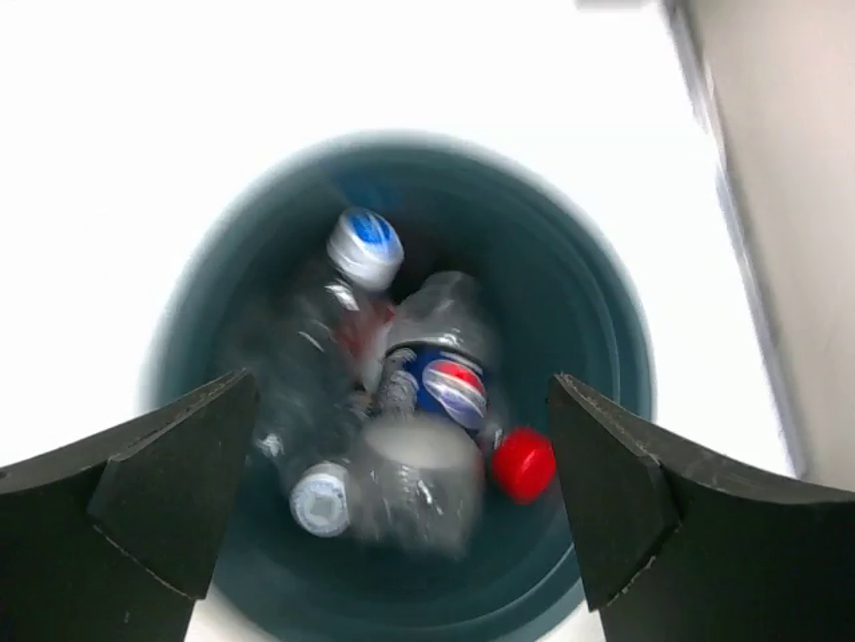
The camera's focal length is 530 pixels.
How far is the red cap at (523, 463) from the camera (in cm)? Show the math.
Actual span ≈ 3.5 cm
Opposite edges: (499, 442), (548, 485)
Apparent span = √((548 - 499)² + (485 - 442)²) = 65 px
Depth = focal length · actual span / apparent span = 530 · 3.5 / 65 = 28.5 cm
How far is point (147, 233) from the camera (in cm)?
42.5
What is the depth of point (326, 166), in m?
0.234
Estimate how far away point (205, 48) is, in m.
0.459
